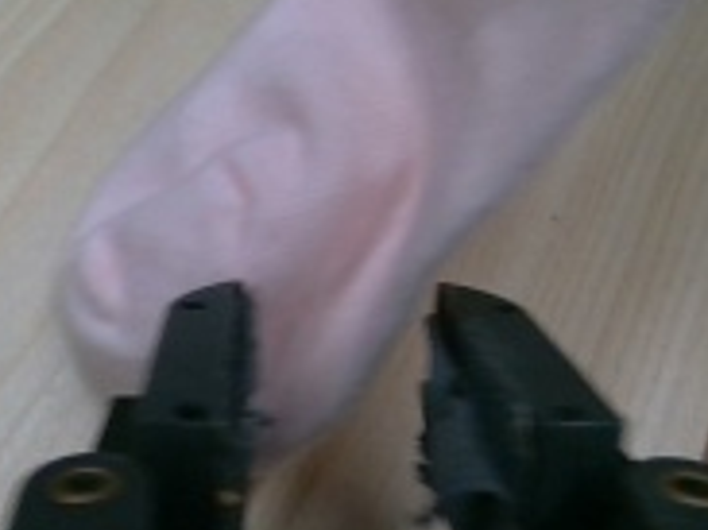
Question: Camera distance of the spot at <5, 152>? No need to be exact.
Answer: Approx. 6 inches.

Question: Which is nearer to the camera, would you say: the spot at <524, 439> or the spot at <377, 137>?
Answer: The spot at <524, 439>.

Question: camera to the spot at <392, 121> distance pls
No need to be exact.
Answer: Approx. 6 inches.

